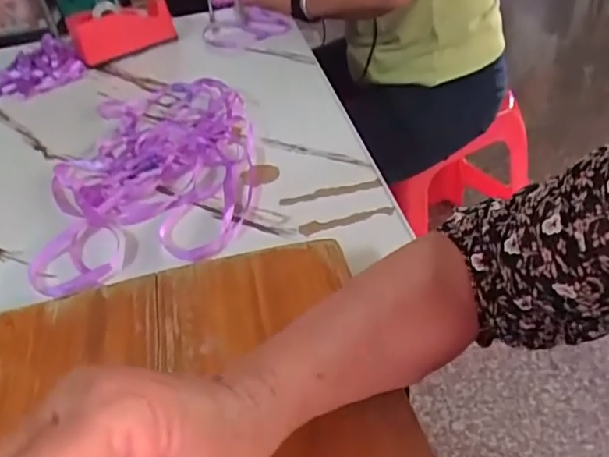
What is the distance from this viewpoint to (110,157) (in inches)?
26.21

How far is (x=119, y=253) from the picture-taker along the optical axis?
0.52 meters

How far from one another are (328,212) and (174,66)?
0.54 m

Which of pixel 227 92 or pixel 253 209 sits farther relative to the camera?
pixel 227 92

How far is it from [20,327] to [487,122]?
906 mm

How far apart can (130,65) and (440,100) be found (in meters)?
0.55

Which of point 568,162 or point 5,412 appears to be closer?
point 5,412

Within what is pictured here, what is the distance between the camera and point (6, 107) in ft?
2.70

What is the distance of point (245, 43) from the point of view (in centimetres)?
93.5

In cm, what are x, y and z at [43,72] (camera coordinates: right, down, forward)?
(-40.0, -24.0, 87.7)

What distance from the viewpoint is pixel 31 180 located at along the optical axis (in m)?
0.64

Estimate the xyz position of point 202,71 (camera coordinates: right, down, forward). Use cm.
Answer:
(-17.3, -26.7, 96.7)

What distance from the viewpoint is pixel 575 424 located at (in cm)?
109.3

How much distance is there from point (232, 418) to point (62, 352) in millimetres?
217

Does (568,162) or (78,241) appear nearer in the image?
(78,241)

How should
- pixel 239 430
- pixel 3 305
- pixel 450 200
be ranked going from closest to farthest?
pixel 239 430
pixel 3 305
pixel 450 200

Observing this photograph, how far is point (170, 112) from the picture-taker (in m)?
0.76

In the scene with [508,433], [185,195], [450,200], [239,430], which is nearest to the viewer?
[239,430]

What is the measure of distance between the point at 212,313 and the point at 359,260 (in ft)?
0.51

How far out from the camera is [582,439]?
106.9 cm

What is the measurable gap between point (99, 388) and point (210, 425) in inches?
1.64

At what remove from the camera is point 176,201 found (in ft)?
1.94

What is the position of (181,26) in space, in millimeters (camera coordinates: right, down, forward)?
(-209, -343, 967)
